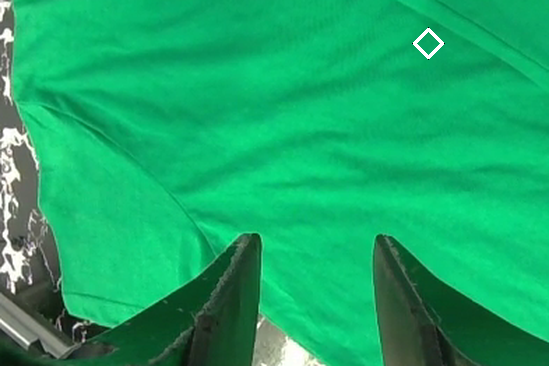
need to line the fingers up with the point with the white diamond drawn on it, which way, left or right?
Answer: Right
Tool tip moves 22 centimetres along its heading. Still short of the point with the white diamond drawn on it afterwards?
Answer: No
